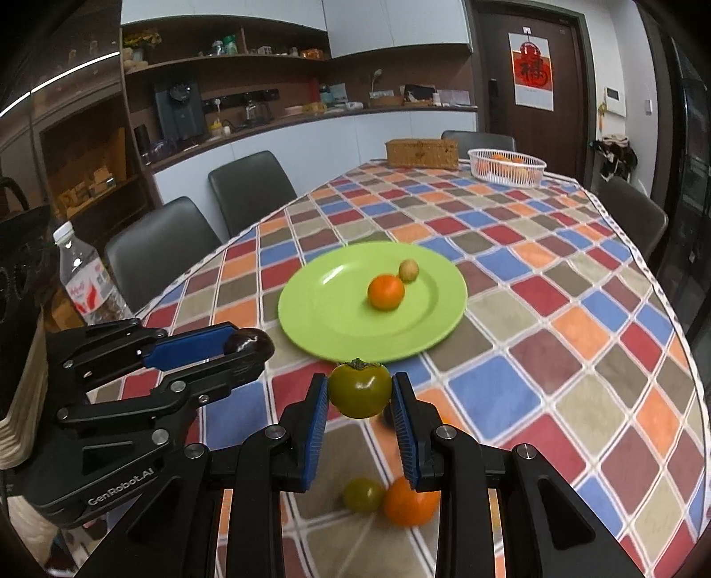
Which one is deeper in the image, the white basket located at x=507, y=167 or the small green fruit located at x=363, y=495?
The white basket.
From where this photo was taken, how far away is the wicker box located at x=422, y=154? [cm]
82.2 cm.
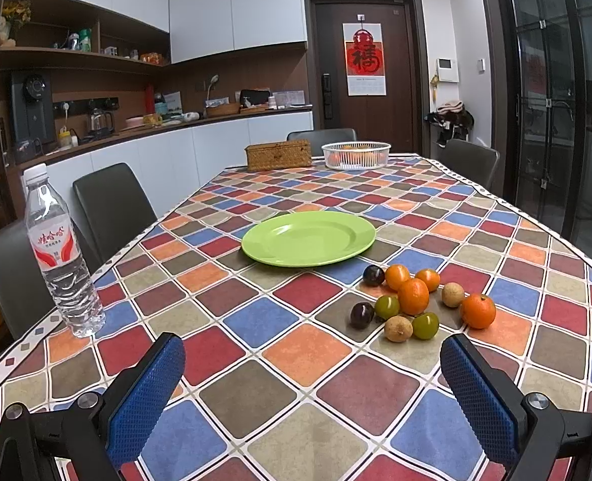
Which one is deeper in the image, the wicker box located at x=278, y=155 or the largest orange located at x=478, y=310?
The wicker box.
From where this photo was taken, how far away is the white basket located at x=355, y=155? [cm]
105.2 cm.
